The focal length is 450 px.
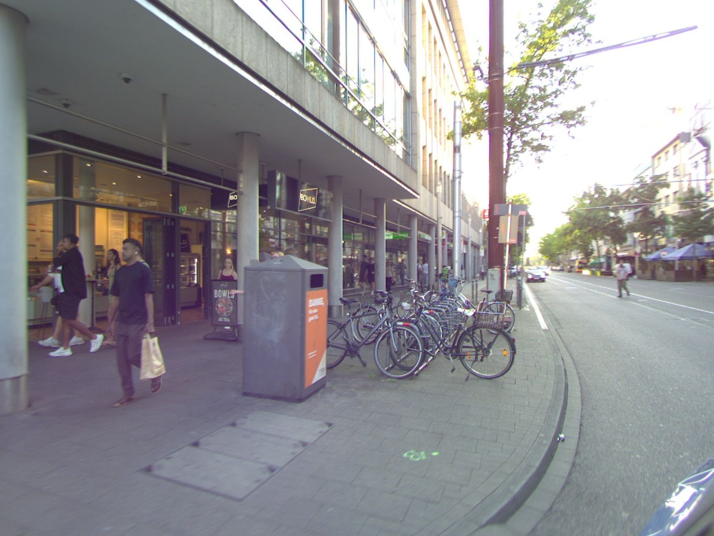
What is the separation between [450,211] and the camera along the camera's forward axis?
3060 cm

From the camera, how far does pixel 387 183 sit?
1382 centimetres

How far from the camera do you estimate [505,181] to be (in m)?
14.9

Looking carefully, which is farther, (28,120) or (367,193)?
(367,193)

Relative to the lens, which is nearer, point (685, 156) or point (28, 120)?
point (28, 120)

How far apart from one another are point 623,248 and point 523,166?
71830mm

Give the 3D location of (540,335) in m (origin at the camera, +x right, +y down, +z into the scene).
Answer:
(3.96, 1.40, 9.88)

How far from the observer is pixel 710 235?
41.6 meters

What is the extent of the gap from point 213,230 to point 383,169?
5721 mm

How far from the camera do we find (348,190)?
1504cm

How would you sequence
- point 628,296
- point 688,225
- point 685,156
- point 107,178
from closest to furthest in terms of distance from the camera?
point 107,178 < point 628,296 < point 688,225 < point 685,156

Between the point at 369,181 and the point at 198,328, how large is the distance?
661cm

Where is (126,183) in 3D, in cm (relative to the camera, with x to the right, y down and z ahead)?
(-700, -247, 1317)

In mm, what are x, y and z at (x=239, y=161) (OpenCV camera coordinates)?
(-2198, -1906, 8175)

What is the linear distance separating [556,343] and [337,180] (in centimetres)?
677

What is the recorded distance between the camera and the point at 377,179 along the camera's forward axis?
43.8ft

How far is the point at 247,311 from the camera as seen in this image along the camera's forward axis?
4952 mm

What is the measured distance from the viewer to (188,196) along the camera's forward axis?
15887 mm

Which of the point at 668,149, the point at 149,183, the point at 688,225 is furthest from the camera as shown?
the point at 668,149

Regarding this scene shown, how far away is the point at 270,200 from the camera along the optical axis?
8.95 metres

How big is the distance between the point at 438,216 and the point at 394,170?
43.3 ft

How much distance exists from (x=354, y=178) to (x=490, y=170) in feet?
16.5

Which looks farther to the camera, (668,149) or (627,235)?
(627,235)
